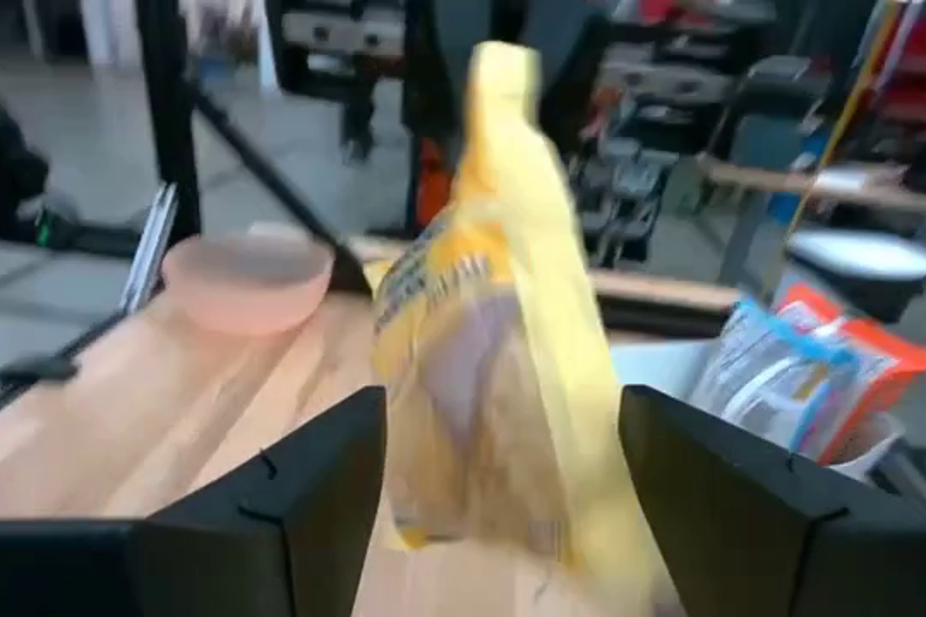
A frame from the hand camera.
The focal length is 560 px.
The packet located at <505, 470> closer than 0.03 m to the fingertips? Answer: Yep
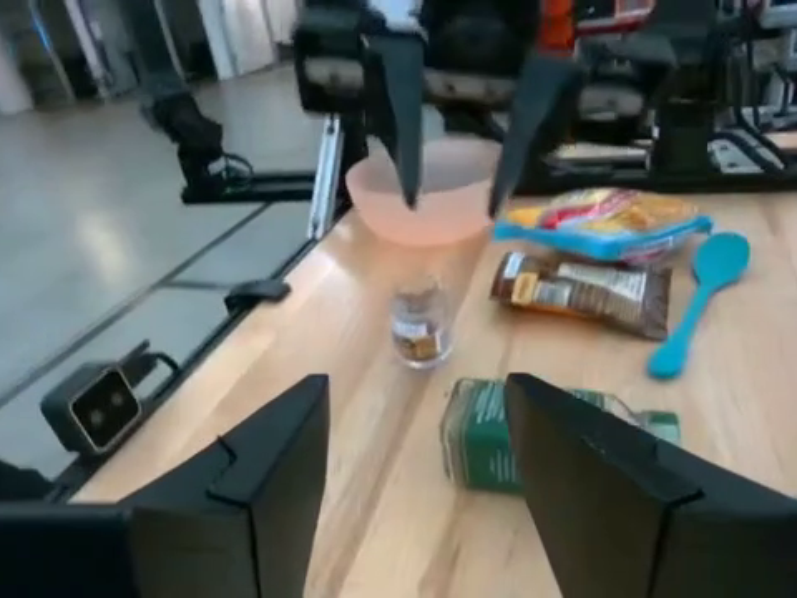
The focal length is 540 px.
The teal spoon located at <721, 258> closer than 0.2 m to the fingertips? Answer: Nope
